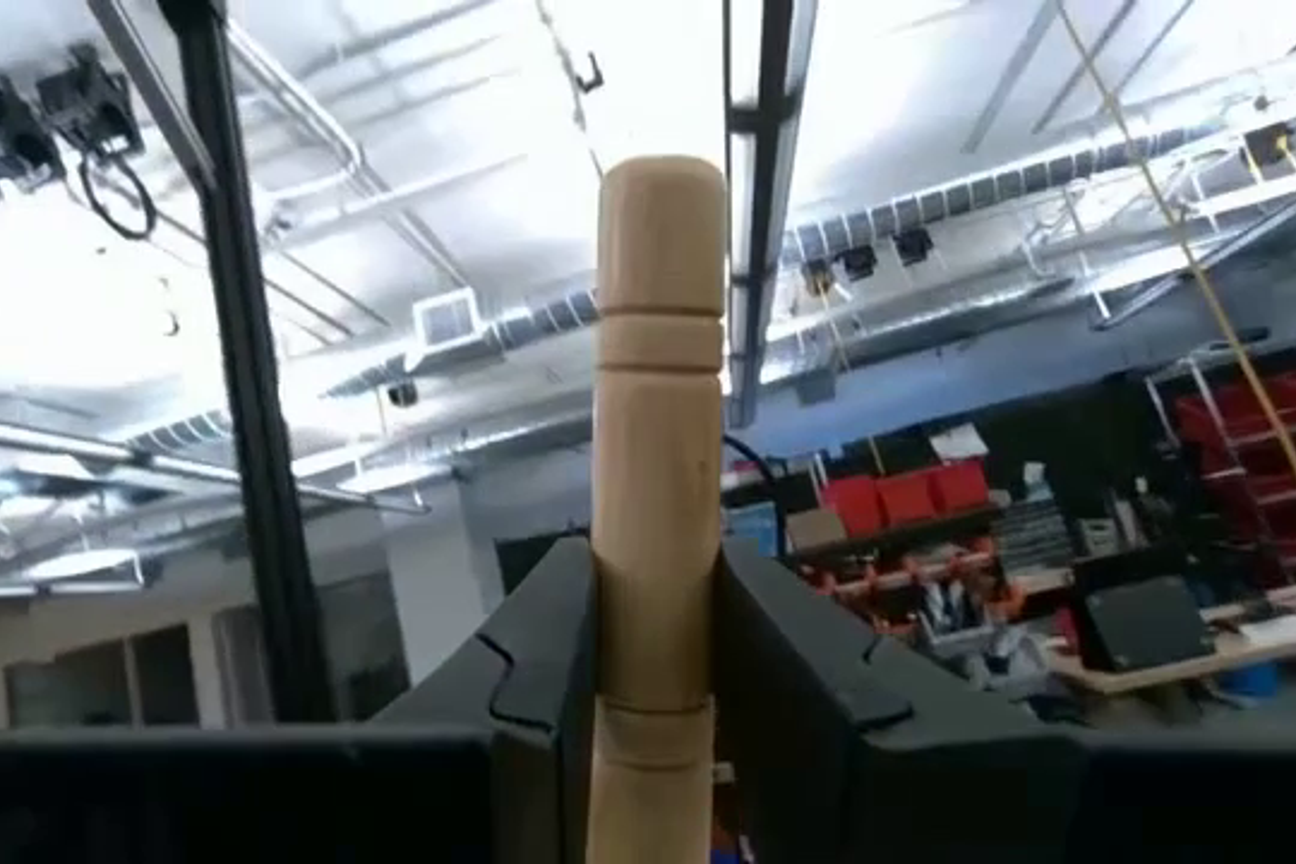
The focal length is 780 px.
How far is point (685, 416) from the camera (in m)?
0.09
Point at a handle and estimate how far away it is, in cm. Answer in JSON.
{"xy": [656, 483], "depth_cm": 9.3}
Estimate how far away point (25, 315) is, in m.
3.10
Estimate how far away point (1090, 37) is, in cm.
318.7
